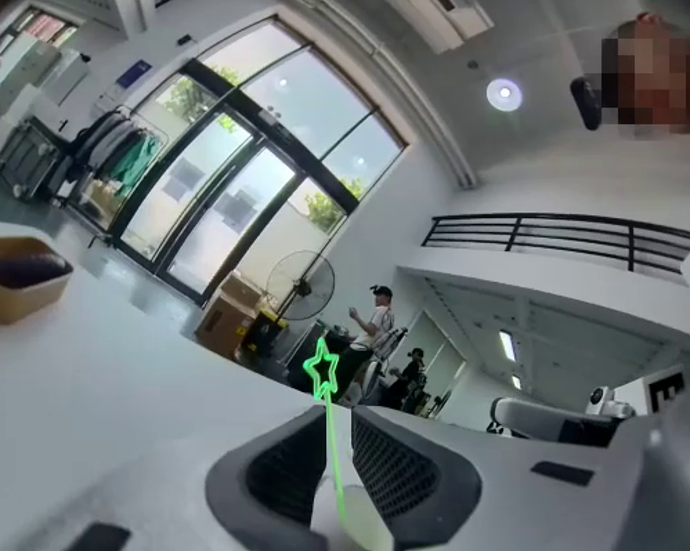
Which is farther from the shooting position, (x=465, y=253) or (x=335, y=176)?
(x=335, y=176)

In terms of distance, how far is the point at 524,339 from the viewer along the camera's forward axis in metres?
3.070

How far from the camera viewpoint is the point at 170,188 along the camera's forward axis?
2.225 meters

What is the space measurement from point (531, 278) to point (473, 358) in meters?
4.638

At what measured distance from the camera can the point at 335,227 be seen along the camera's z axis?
343.6 cm

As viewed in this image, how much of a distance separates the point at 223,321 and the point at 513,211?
4.378 meters

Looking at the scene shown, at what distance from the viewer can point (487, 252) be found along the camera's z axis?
2560 mm

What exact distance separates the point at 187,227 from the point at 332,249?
2083 mm

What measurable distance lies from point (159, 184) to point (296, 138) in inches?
80.32

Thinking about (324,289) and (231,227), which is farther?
(231,227)

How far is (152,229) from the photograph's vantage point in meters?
2.176

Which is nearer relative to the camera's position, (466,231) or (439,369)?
(466,231)

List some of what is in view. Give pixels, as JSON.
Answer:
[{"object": "star", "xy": [322, 369]}]

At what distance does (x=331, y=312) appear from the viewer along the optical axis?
10.692ft

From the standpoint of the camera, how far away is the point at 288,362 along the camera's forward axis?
97.11 inches

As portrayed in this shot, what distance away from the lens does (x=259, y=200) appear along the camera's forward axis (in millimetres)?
2824

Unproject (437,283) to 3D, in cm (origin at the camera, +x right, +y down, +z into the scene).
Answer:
(184.6, 13.7, 398.6)

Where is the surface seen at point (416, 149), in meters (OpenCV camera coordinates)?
(1.388, -2.470, 3.728)
